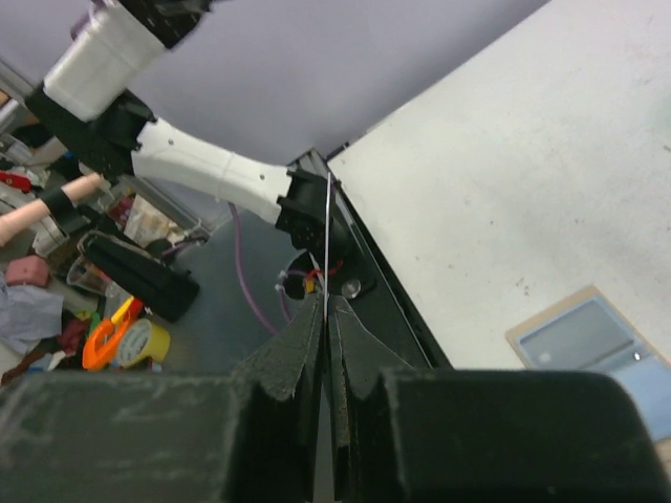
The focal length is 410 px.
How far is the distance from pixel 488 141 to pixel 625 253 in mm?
262

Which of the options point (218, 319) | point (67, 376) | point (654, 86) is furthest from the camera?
point (218, 319)

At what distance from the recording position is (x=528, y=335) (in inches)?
17.15

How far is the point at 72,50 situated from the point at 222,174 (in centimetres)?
19.1

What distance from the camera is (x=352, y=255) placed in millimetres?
627

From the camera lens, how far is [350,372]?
0.078 m

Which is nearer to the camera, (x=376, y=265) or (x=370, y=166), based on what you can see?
(x=376, y=265)

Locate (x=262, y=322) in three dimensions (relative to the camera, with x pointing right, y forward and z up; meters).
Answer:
(-0.111, 0.647, -0.113)

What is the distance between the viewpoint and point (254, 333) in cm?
64.9

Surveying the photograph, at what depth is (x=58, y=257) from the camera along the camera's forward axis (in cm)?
137.6

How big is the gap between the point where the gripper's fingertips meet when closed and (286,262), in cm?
55.9

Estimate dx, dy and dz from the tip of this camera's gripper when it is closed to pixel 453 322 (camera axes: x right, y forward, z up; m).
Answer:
(0.146, 0.341, -0.067)

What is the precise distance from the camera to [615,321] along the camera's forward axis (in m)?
0.400

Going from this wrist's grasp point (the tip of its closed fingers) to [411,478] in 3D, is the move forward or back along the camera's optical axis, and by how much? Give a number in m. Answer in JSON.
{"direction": "back", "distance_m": 0.117}

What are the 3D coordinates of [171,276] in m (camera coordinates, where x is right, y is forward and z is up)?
(-0.298, 0.757, -0.048)

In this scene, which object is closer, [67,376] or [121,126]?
[67,376]

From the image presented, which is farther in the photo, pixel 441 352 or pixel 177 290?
pixel 177 290

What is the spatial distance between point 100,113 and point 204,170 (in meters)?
0.124

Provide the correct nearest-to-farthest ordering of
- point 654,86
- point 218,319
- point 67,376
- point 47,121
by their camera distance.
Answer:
point 67,376, point 47,121, point 654,86, point 218,319

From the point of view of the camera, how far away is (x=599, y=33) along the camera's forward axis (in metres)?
0.628

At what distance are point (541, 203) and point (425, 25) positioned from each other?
439 mm

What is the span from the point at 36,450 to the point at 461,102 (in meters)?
0.761

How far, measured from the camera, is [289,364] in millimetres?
83

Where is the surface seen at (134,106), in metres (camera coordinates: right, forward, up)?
(-0.226, 0.466, 0.164)

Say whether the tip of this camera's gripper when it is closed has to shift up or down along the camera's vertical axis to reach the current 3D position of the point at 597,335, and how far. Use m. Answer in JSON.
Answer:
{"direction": "down", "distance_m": 0.065}

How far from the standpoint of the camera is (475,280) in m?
0.506

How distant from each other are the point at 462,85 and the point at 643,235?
41.3 centimetres
